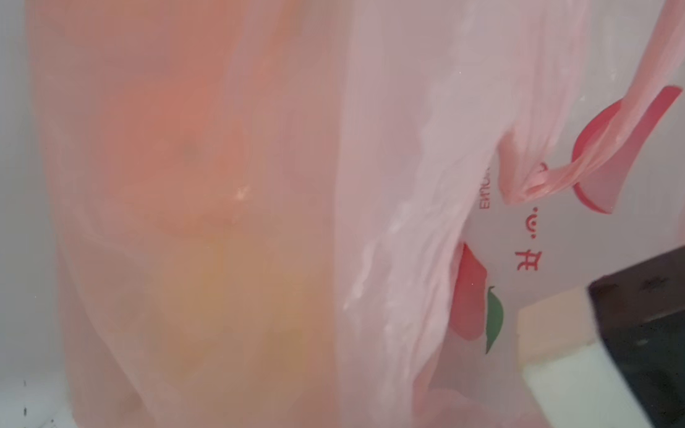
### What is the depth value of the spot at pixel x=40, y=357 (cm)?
Roughly 16.9cm

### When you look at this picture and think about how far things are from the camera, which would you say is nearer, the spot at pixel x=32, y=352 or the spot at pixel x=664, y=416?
The spot at pixel x=664, y=416

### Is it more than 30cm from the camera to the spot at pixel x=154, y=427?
Nope

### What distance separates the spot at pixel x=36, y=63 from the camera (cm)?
Roughly 19.7cm

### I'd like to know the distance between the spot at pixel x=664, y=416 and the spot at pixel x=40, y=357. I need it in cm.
Roughly 21.8cm

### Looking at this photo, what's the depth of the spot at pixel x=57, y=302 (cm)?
Roughly 17.7cm

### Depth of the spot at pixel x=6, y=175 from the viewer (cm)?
Roughly 18.1cm

